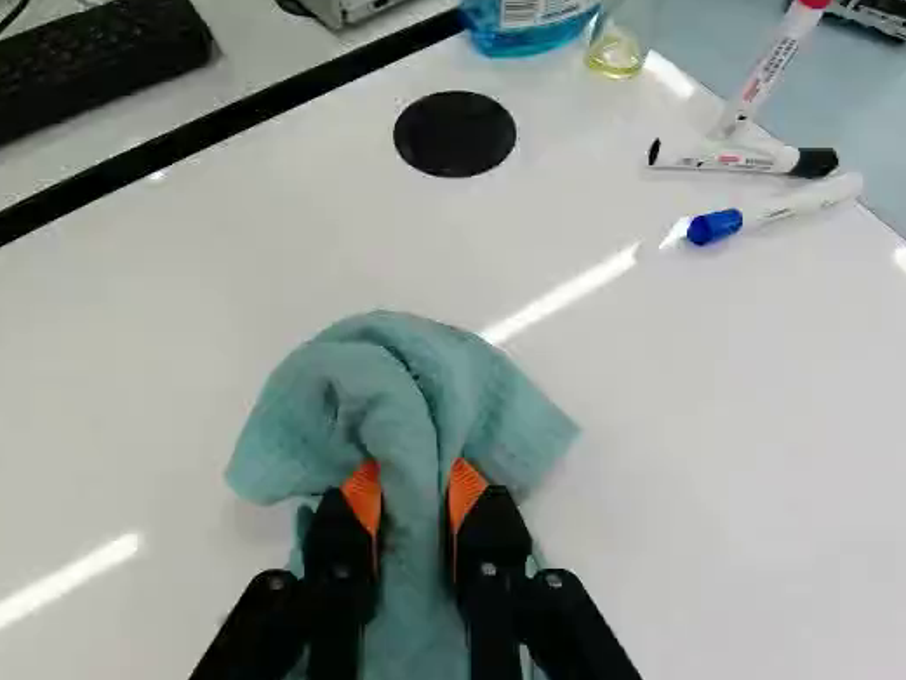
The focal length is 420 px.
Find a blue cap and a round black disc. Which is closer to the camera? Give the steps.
Blue cap: at (715, 226), depth ≈ 25.1 cm
Round black disc: at (454, 133), depth ≈ 30.6 cm
Depths: 25.1 < 30.6
Answer: blue cap
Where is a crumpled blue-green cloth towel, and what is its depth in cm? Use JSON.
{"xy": [406, 378], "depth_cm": 15.4}
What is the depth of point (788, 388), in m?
0.230
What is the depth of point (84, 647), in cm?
19.6
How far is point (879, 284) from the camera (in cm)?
25.1
